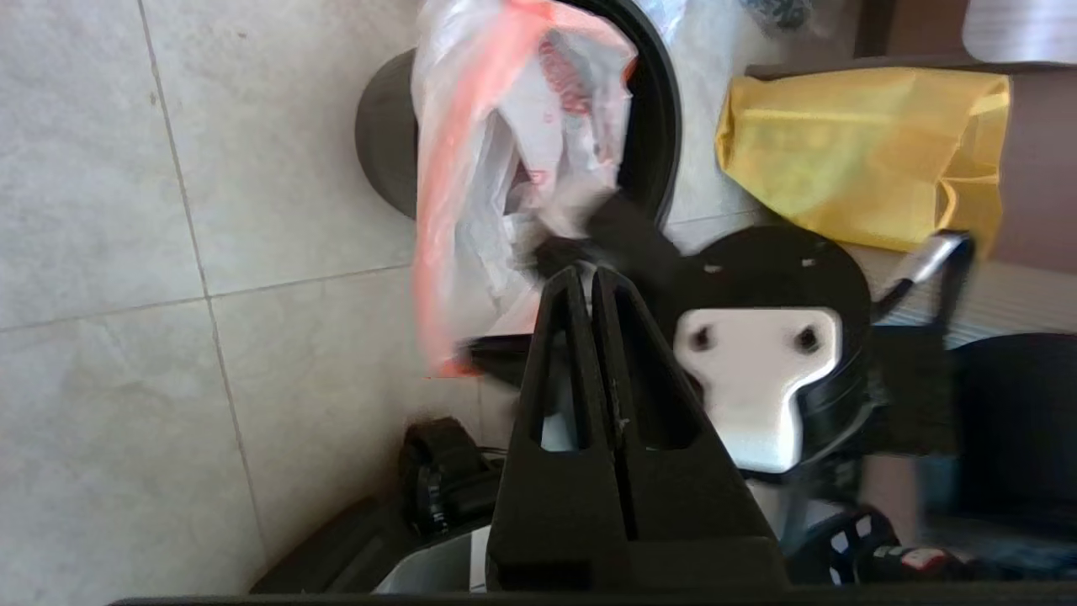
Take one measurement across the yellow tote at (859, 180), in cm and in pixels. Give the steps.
Physical size ~ 23.6 cm
Endpoints: (855, 245), (866, 69)
Size in pixels = sqrt((866 - 855)**2 + (245 - 69)**2) = 176 px
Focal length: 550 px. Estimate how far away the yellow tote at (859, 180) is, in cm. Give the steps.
Depth = focal length * physical size / size in pixels = 550 * 23.6 / 176 = 73.8 cm
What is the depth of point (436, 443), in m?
0.659
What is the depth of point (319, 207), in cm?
61.0
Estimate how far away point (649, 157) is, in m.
0.501
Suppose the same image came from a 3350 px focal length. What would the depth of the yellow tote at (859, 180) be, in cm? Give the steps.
Depth = focal length * physical size / size in pixels = 3350 * 23.6 / 176 = 449.2 cm
